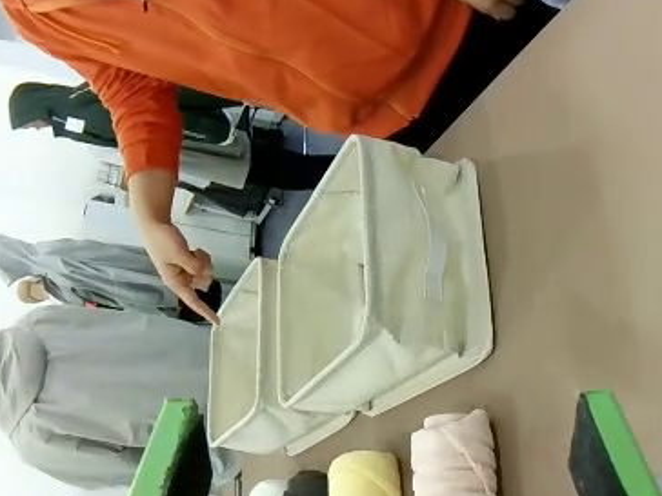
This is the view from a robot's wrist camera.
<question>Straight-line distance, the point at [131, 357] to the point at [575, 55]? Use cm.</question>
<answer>137.5</answer>
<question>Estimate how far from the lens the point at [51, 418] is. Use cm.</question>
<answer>142.2</answer>
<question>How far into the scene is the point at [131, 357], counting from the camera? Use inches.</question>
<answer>63.7</answer>
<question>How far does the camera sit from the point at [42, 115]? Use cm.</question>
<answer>249.9</answer>
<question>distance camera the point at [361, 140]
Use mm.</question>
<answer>621</answer>
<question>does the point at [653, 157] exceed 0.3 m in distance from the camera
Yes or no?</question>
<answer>yes</answer>
